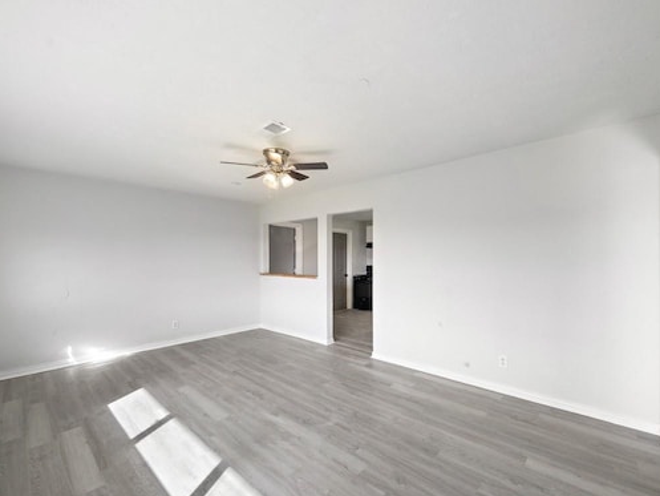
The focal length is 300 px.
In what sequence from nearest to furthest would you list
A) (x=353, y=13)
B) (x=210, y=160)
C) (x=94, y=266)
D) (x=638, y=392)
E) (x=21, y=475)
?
(x=353, y=13) → (x=21, y=475) → (x=638, y=392) → (x=210, y=160) → (x=94, y=266)

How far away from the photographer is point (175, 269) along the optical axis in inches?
189

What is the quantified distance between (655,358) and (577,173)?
1568mm

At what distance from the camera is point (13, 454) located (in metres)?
2.04

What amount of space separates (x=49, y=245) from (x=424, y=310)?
4.64 meters

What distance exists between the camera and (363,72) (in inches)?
69.7

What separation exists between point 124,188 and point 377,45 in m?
4.21

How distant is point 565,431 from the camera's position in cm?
219

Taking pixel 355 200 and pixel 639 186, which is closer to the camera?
pixel 639 186

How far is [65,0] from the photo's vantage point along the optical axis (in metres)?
1.32

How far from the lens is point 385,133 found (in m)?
2.61

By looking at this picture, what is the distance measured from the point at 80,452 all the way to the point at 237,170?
9.57 ft

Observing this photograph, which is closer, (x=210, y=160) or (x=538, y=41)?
(x=538, y=41)

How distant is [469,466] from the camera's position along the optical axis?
1.83 metres

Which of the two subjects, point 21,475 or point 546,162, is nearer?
point 21,475

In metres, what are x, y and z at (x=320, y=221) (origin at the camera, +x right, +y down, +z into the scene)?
(-0.13, -0.40, 4.75)

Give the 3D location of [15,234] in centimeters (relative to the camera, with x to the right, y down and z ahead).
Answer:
(-364, -14, 358)

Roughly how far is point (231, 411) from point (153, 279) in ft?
9.32

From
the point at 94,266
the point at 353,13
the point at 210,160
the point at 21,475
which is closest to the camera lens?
the point at 353,13

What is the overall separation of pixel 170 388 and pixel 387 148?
129 inches

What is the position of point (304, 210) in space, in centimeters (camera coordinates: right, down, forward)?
(-40, -60, 502)

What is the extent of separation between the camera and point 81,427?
7.75 ft

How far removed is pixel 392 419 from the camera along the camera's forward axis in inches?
94.6
